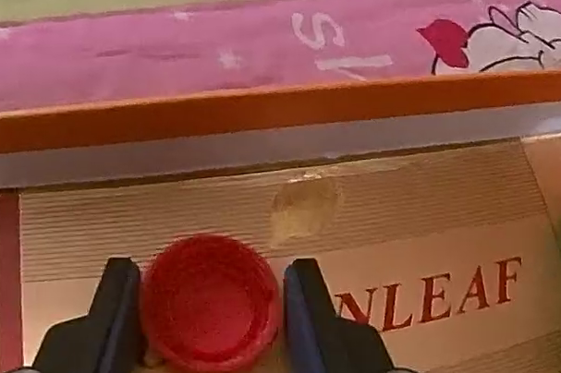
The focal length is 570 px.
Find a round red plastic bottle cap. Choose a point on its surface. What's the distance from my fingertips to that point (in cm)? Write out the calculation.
Where the fingertips would meet: at (217, 278), depth ≈ 13.1 cm
Round red plastic bottle cap: at (210, 294), depth ≈ 12.3 cm
Forward = object depth - fingertip depth = 12.3 - 13.1 = -0.8 cm
Right of the fingertips ≈ -0.2 cm
Down from the fingertips ≈ 0.2 cm
Total distance = √(forward² + right² + down²) = √((-0.8)² + (-0.2)² + 0.2²) = 0.8 cm
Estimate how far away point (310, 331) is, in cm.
9.5
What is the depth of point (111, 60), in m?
0.166
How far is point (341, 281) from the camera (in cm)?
13.2
